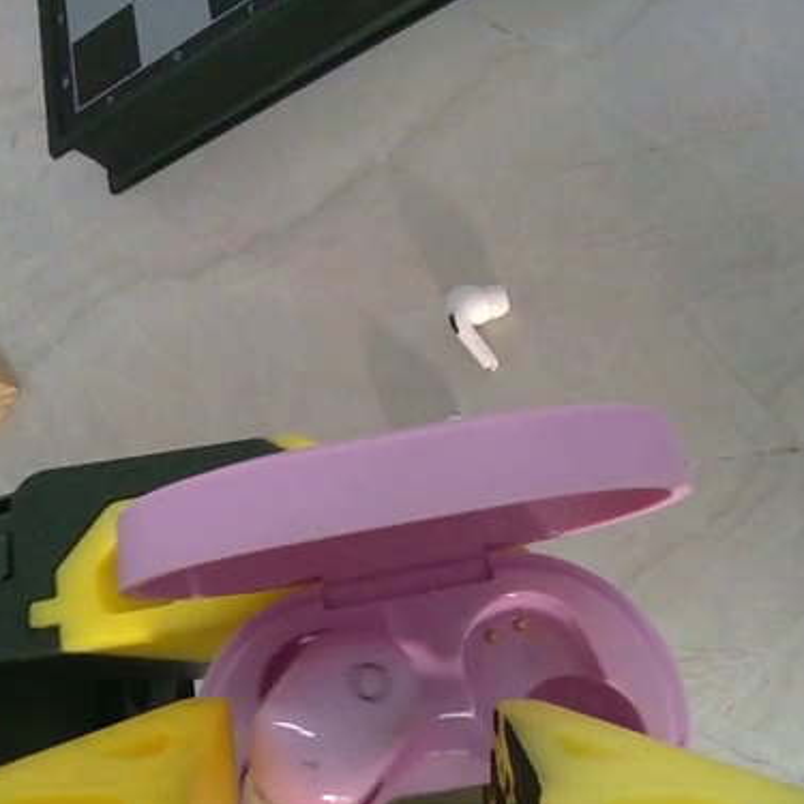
For the white earbud at (477,322) versus the lilac charging case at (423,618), the item nearer the tool tip is the lilac charging case.
The lilac earbud at (326,732) sits 0.2 inches from the gripper's fingertips.
